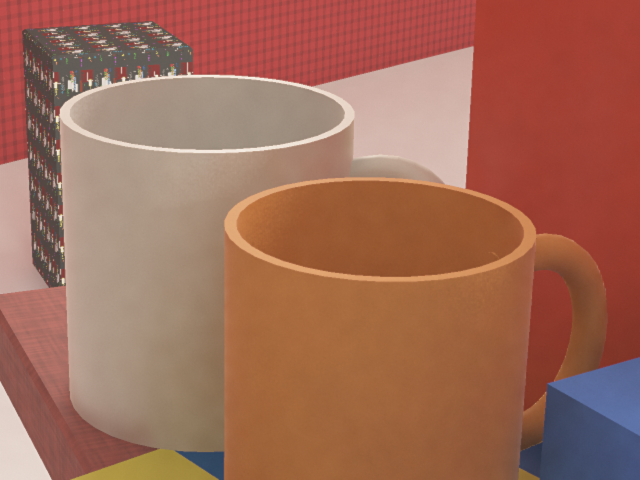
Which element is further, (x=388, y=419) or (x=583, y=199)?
(x=583, y=199)

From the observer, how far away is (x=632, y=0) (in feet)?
1.38

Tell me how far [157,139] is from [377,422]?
0.18 meters

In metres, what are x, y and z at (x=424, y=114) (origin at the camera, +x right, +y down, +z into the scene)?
(0.235, -0.282, 3.444)

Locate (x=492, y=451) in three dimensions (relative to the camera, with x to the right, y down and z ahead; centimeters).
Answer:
(4.3, 5.2, 37.9)

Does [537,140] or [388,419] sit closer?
[388,419]

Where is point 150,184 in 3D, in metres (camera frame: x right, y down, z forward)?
(-0.048, -0.016, 0.437)

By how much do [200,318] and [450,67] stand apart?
11.392ft

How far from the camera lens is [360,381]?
35.9 centimetres

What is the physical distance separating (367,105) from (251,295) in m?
3.16

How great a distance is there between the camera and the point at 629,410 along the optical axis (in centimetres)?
38.4

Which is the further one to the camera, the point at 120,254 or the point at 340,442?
the point at 120,254

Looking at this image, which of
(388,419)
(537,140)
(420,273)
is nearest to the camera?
(388,419)

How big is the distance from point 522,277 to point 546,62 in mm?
101

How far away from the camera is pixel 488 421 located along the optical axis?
374mm

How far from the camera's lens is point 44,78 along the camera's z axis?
89.32 inches

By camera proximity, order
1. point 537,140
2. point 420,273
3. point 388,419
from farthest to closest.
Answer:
point 537,140, point 420,273, point 388,419

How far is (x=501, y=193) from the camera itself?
475 millimetres

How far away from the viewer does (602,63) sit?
1.422 ft

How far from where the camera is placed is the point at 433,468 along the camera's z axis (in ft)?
1.21

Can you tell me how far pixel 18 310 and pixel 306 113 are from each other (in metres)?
0.14

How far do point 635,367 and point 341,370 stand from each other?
0.09 meters

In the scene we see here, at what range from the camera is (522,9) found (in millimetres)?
453
